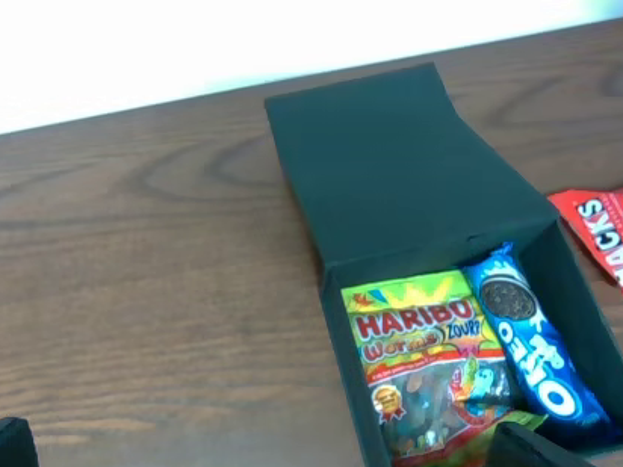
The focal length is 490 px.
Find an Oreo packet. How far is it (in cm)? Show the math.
Pixel: (560, 398)
Edge pixels: (482, 260), (585, 440)
Size in pixels = √((585 - 482)² + (440 - 260)²) = 207 px
Real size ≈ 16.1 cm
Distance from the camera = focal length · real size / size in pixels = 490 · 16.1 / 207 = 38.1 cm
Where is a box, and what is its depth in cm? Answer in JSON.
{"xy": [415, 201], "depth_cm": 43.8}
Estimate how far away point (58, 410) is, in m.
0.450
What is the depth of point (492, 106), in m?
0.539
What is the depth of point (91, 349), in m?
0.469
